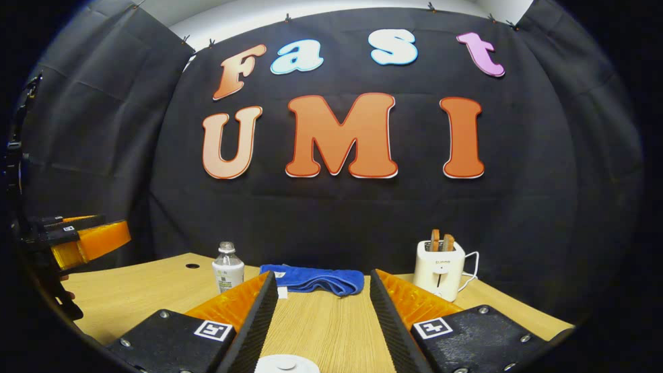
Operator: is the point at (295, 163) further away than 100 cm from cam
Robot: No
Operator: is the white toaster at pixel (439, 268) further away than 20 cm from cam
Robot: Yes
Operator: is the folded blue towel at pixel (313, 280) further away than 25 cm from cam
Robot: Yes
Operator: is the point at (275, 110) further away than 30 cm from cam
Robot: Yes
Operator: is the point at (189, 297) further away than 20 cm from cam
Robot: Yes
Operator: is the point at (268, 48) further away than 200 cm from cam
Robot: No
